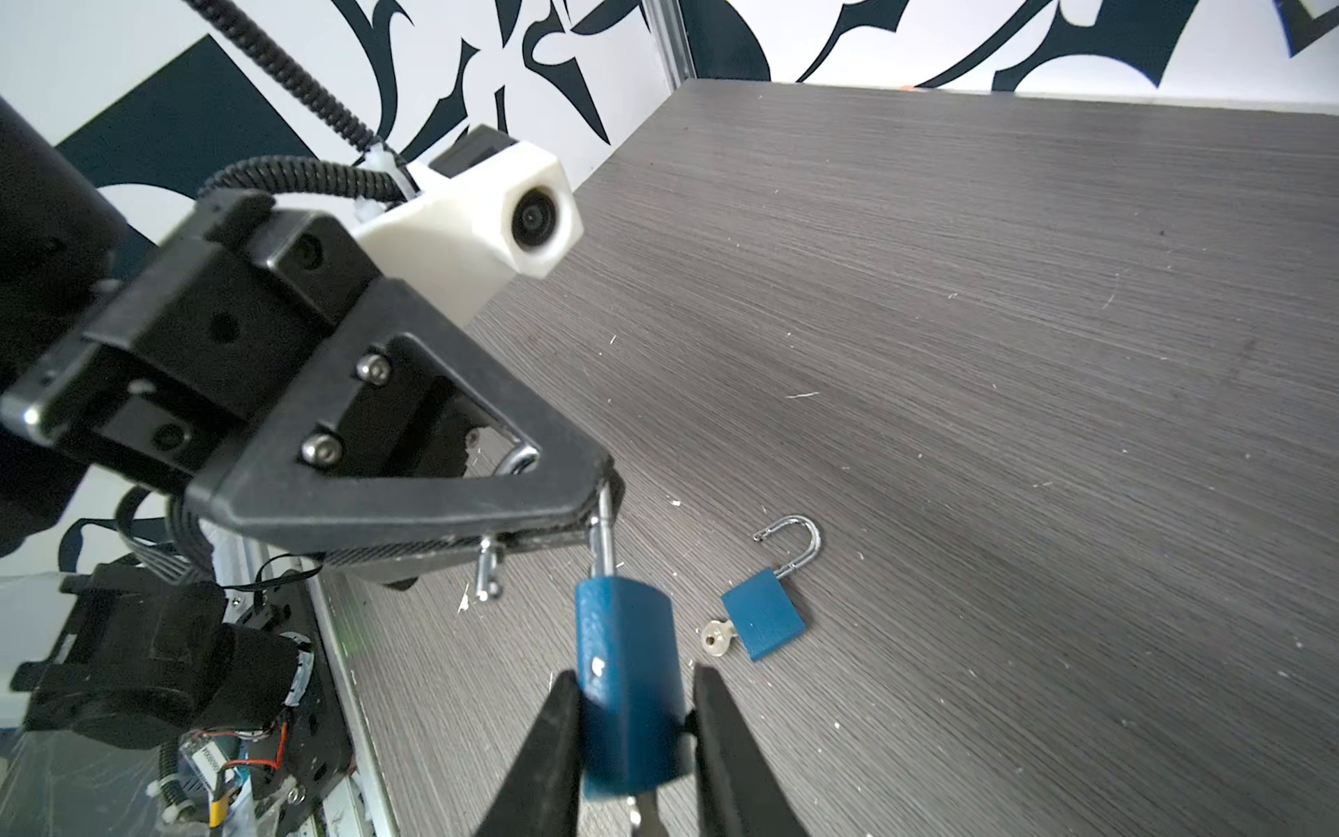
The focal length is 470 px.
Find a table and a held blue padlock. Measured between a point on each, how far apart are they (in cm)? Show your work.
Table: at (1015, 363), depth ≈ 29.4 cm
Held blue padlock: at (623, 630), depth ≈ 8.3 cm
Gap in the image plane ≈ 24.9 cm
Depth gap = 29.4 - 8.3 = 21.1 cm
Straight-line distance = √(gap in the image plane² + depth gap²) = √(24.9² + 21.1²) = 32.6 cm
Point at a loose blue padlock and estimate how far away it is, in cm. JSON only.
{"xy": [762, 614], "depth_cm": 26.3}
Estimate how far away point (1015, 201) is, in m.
0.35
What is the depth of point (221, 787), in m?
0.31
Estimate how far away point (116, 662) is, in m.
0.27
